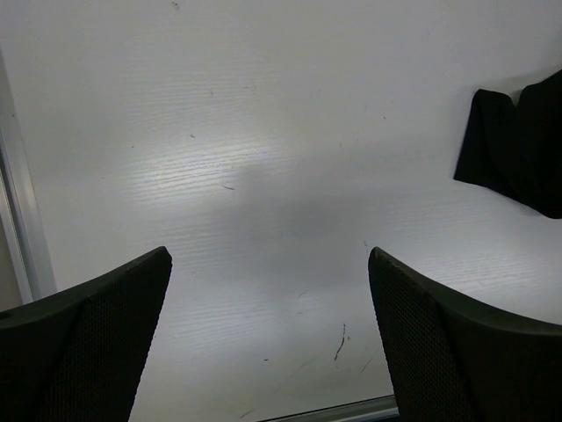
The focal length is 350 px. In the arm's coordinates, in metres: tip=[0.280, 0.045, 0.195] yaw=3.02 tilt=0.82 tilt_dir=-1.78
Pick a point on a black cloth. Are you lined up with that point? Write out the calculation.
Black cloth: pixel (510, 156)
Where the gripper would land if lowered straight down: (259, 218)
Offset right in the image ≈ 0.255 m
Offset up in the image ≈ 0.062 m
Image right, in the arm's axes = (cos(yaw), sin(yaw)) = (cos(3.02), sin(3.02)) = (-0.993, 0.121)
Image up, in the arm's axes = (-sin(yaw), cos(yaw)) = (-0.121, -0.993)
Move = offset right × image right + offset up × image up = 0.255 × (-0.993, 0.121) + 0.062 × (-0.121, -0.993) = (-0.261, -0.031) m
New position = tip + move = (0.280, 0.045) + (-0.261, -0.031) = (0.019, 0.014) m
Length of the move = √((-0.261)² + (-0.031)²) = 0.263 m
Lined up (within 0.02 m)? 0.263 ≥ 0.02, so no
